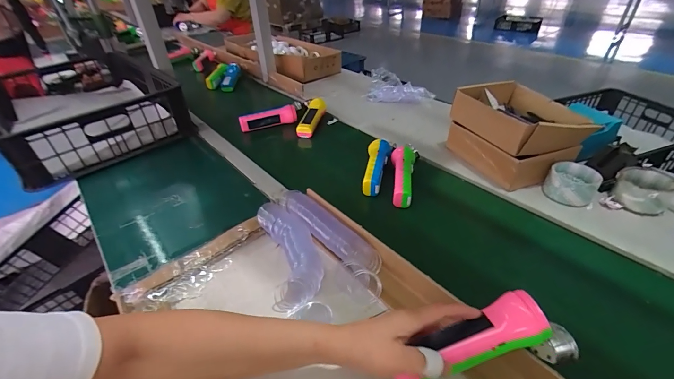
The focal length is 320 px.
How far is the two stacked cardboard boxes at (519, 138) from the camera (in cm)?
70.3
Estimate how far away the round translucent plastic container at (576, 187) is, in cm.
62.8
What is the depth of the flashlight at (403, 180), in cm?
67.4
